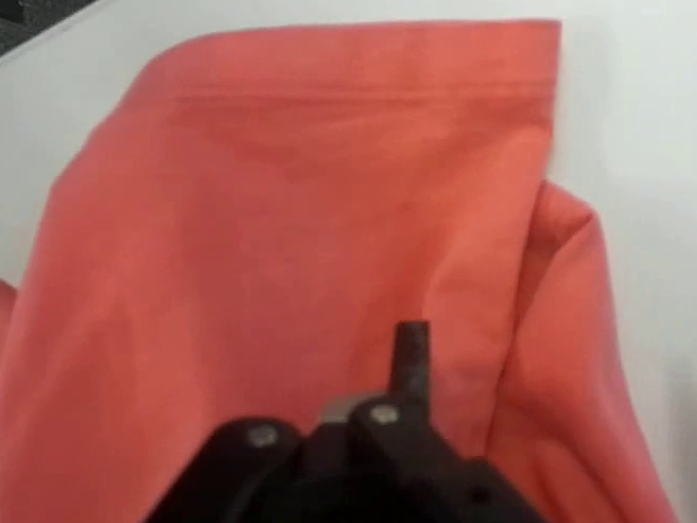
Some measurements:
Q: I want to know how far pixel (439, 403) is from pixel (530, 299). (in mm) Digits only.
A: 33
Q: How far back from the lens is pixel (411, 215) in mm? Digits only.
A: 189
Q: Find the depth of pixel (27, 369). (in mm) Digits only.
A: 192
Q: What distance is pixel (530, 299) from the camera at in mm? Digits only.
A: 185
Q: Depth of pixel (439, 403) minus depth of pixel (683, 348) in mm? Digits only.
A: -29
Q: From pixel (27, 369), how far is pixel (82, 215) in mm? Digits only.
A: 39
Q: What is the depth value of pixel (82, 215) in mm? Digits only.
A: 190
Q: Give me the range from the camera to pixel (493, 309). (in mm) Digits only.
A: 183
